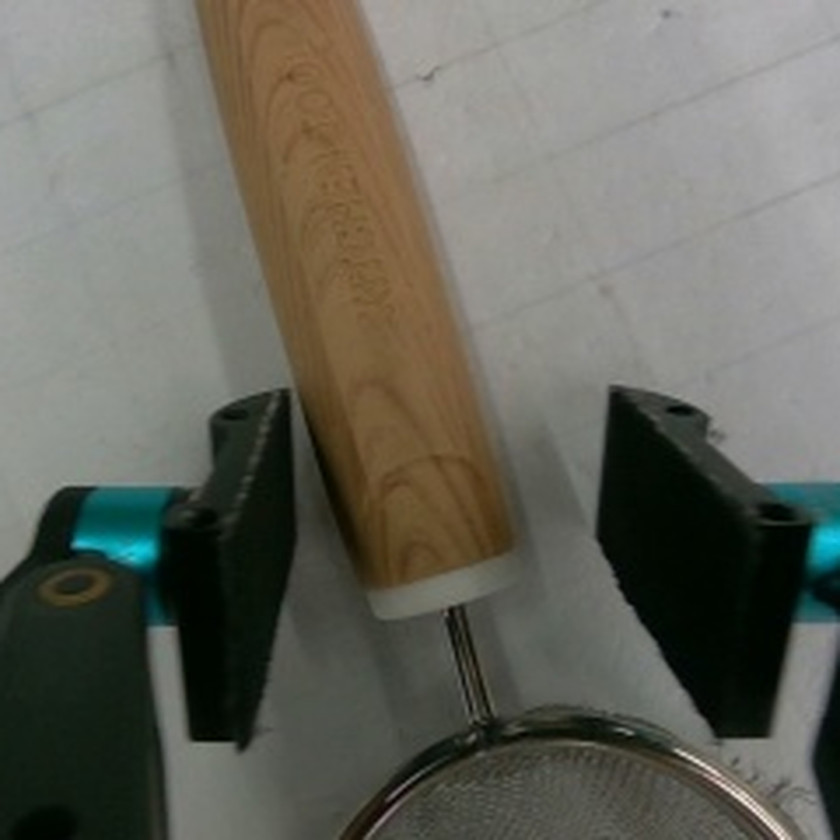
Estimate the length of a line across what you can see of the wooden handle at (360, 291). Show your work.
Real size ≈ 2.2 cm
Edges: (276, 316), (438, 269)
Size in the image = √((438 - 276)² + (316 - 269)²) = 169 px
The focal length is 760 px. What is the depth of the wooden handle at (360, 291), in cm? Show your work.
Distance from the camera = focal length · real size / size in the image = 760 · 2.2 / 169 = 9.9 cm
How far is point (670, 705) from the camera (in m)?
0.105
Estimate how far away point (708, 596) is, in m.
0.067
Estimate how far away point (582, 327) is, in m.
0.110
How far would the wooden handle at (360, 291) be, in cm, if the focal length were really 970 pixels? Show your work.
Distance from the camera = focal length · real size / size in the image = 970 · 2.2 / 169 = 12.6 cm
